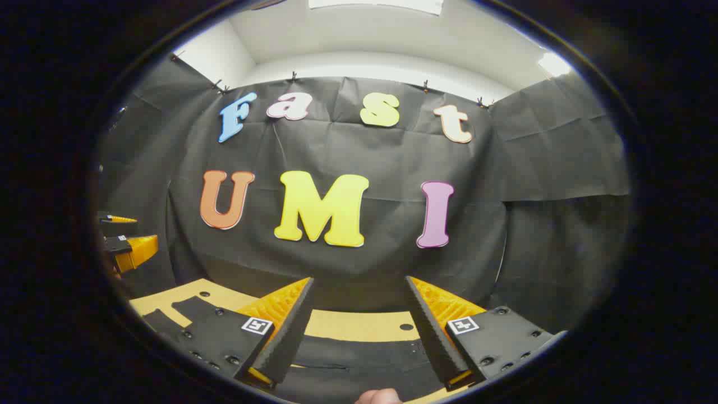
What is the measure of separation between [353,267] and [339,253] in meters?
0.081

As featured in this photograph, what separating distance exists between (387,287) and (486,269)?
1.663ft

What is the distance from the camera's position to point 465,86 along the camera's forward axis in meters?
0.823

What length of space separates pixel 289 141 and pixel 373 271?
0.701 meters

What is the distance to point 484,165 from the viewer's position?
74.4 cm

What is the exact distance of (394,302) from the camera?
0.660 metres

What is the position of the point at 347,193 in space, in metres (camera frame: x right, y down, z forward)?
(-0.049, -0.056, 0.665)

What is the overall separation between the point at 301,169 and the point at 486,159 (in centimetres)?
91.0

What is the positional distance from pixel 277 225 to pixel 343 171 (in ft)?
1.137

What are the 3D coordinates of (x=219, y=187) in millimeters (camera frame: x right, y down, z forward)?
(-622, -99, 607)

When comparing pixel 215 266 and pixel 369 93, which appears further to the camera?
pixel 369 93

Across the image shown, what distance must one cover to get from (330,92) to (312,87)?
12.6cm

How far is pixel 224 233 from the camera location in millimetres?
586

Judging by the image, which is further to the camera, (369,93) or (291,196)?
(369,93)

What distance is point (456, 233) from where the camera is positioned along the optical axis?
697 millimetres

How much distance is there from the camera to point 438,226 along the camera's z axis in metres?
0.679

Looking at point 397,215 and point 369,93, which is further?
point 369,93

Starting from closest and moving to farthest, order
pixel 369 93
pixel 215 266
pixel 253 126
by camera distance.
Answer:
1. pixel 215 266
2. pixel 253 126
3. pixel 369 93

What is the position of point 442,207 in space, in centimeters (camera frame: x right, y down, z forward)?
(33.7, 0.4, 68.8)

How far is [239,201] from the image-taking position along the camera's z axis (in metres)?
0.614

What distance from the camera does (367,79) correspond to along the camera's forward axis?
0.788 m

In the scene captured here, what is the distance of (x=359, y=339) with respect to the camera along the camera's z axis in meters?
0.438

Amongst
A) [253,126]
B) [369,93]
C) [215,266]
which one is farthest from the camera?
[369,93]
